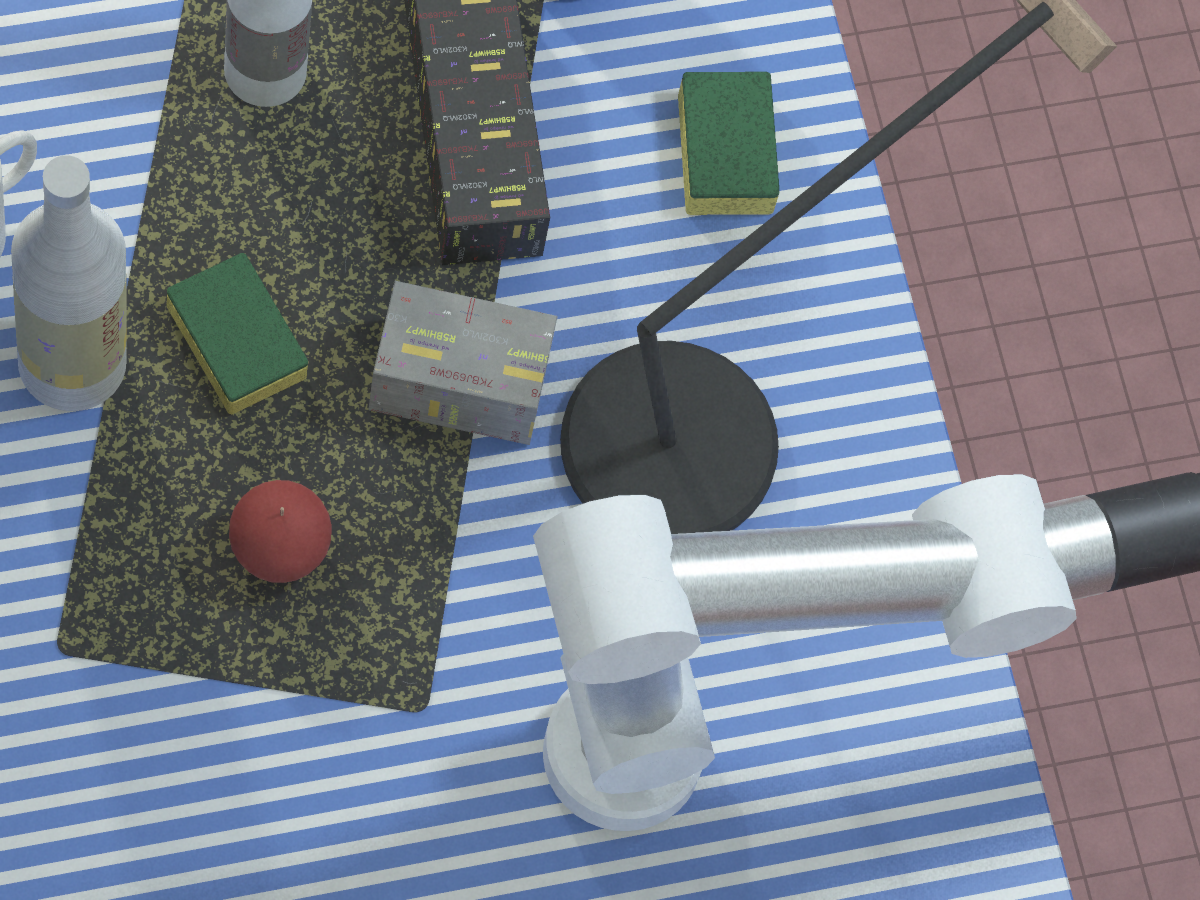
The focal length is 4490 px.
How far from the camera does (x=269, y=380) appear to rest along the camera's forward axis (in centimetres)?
313.7

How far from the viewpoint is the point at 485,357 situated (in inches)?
122.77

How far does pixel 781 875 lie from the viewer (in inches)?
120.84

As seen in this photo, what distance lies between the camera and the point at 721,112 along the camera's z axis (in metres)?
3.246

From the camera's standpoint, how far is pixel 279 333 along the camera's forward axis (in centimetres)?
315.2

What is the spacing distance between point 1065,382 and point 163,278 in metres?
1.147

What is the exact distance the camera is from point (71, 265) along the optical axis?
9.684 ft

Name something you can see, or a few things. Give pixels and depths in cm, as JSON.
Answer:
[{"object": "sponge", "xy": [728, 143], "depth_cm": 323.8}, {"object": "box", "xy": [461, 362], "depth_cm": 311.5}]

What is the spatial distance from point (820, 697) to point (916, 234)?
106.8 cm

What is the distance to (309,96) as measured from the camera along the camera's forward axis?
325.6 cm

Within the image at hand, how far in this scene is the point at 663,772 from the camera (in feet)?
9.805

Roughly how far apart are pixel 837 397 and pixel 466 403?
10.88 inches

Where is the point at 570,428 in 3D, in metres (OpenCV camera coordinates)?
(-0.021, -0.015, 3.160)

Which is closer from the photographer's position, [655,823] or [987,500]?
[987,500]

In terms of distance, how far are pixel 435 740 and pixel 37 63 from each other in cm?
58.6

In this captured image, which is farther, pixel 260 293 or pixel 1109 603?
pixel 1109 603

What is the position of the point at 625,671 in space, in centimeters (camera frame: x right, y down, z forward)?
(1.6, 13.6, 276.4)

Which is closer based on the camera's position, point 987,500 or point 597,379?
point 987,500
